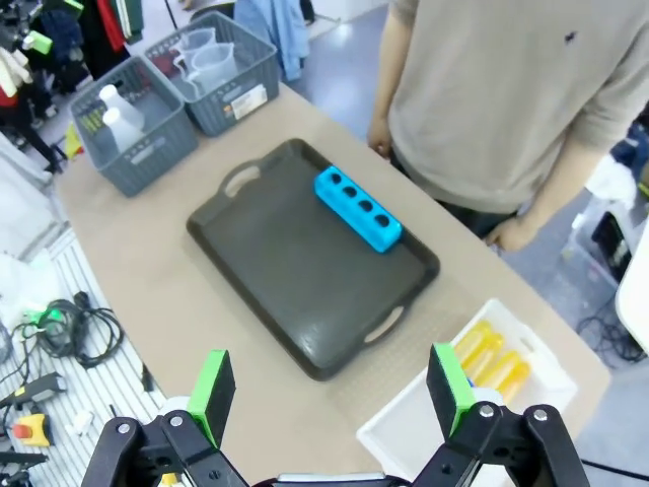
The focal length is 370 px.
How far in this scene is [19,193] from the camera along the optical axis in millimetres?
1441

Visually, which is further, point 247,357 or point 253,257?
point 253,257

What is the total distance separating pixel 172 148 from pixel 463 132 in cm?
56.9

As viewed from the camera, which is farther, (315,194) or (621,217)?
(621,217)

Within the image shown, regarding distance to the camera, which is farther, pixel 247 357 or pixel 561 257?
pixel 561 257

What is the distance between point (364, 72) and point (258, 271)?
6.211ft

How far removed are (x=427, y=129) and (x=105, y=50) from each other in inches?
63.59

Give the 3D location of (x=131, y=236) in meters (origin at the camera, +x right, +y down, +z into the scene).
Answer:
(-0.399, -0.026, 0.687)

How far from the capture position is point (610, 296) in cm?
141.3

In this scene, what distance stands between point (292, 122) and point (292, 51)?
1236mm

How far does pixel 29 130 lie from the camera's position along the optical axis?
156.6 cm

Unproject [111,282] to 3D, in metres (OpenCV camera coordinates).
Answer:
(-0.428, 0.065, 0.650)

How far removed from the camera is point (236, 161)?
0.74 metres

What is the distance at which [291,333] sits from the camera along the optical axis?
1.928 ft

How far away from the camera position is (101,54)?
1374 mm

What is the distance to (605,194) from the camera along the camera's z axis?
143.8 cm

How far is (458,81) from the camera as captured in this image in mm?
516

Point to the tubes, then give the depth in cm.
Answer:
(492, 359), 53.0 cm
